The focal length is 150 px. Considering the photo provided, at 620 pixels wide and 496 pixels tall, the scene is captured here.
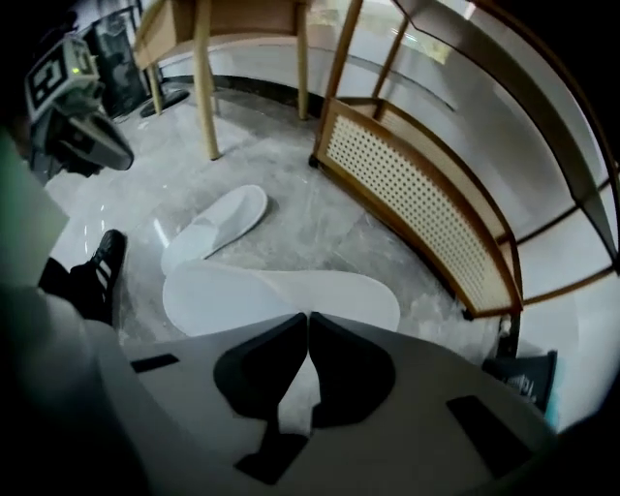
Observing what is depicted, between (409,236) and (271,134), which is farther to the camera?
(271,134)

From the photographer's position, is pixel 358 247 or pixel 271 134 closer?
pixel 358 247

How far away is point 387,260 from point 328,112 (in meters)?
0.35

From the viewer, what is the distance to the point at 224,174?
0.34 m

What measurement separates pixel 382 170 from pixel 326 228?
0.546 ft

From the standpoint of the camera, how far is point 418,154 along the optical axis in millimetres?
190

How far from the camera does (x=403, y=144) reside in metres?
0.20

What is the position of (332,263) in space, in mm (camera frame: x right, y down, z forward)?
(46, 38, 298)

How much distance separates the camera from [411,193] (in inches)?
9.52

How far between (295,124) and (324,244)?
511 millimetres

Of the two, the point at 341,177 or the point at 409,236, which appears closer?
the point at 409,236

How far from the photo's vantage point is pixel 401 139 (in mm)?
193

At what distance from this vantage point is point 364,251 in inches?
12.66

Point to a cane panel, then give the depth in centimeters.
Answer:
(416, 195), 23.7 centimeters

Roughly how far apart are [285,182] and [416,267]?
40.3 cm

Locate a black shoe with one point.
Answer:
(98,272)

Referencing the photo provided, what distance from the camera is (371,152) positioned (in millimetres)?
246

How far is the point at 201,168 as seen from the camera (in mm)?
334

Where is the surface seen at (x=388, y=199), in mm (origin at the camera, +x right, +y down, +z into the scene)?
(169, -98, 286)
